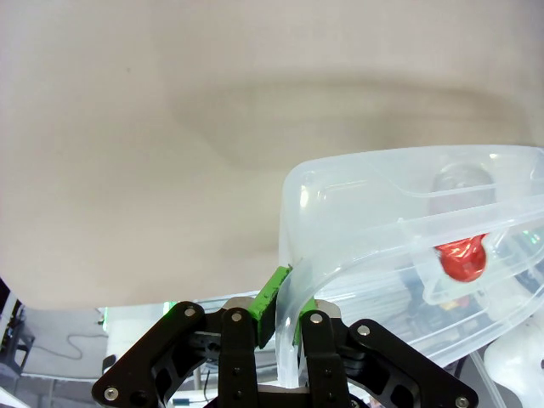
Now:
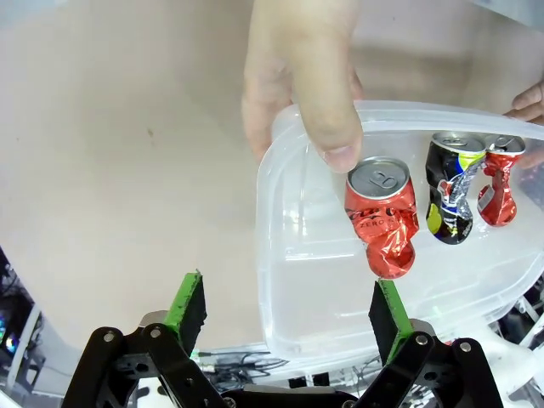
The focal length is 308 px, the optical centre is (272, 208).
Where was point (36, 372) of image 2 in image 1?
[25, 353]
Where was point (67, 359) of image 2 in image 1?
[56, 337]
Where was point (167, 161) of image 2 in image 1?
[122, 13]
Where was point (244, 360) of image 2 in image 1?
hidden
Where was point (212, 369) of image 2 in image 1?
hidden
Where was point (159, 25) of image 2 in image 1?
out of view
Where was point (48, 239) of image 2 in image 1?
out of view
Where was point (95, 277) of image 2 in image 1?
[36, 199]
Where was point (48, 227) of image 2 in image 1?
out of view
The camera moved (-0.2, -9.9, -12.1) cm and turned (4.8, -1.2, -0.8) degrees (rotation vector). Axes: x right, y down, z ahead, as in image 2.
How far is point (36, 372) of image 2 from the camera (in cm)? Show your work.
Match in image 1: (25, 353)
Lens distortion: too large to triangulate
Depth by eye ≈ 183.2 cm
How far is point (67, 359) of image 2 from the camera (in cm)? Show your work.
Match in image 1: (56, 337)
Lens distortion: too large to triangulate
Depth by eye ≈ 196.4 cm
